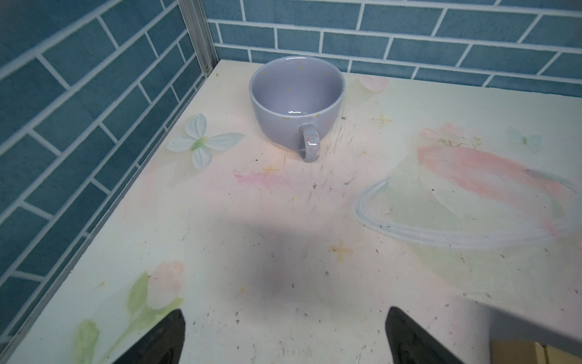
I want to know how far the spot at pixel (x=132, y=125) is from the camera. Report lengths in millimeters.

Around 339 mm.

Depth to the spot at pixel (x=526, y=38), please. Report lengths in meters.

Maybe 0.325 m.

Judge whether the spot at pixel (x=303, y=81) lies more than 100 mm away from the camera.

Yep

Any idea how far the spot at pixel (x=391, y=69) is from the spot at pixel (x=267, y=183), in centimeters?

It's about 35.1 cm.

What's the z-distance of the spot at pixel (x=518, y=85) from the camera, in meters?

Close to 0.372 m.

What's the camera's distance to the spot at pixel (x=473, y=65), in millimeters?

Roughly 369 mm.

